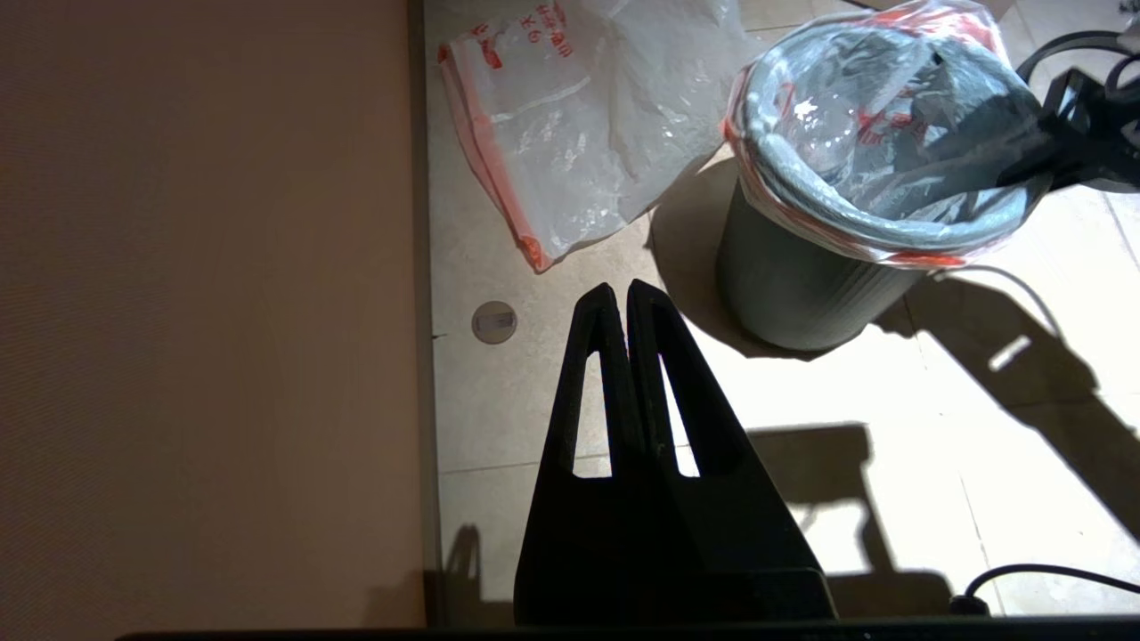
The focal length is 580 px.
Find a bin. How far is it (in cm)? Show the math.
Pixel: (784, 302)
Edge pixels: (719, 246), (873, 321)
Apparent size = sqrt((873 - 719)**2 + (321 - 246)**2) = 171 px
Real size ~ 18.9 cm
Depth = focal length * real size / apparent size = 580 * 18.9 / 171 = 64.1 cm
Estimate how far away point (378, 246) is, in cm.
59.2
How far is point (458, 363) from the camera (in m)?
0.774
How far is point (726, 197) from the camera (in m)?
0.845
